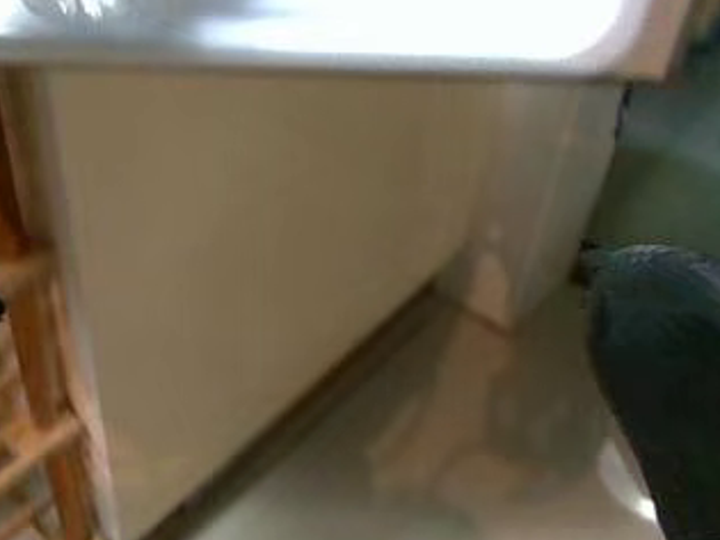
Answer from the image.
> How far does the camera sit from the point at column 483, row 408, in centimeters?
Approx. 102.0 cm
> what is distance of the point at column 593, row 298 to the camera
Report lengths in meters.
Approx. 0.106 m
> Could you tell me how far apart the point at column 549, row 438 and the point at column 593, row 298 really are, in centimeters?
Approx. 92.8 cm
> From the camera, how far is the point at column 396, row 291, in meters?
Approx. 0.954 m
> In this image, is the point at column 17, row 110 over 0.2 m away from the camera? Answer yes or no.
Yes
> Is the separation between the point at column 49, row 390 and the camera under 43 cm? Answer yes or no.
No
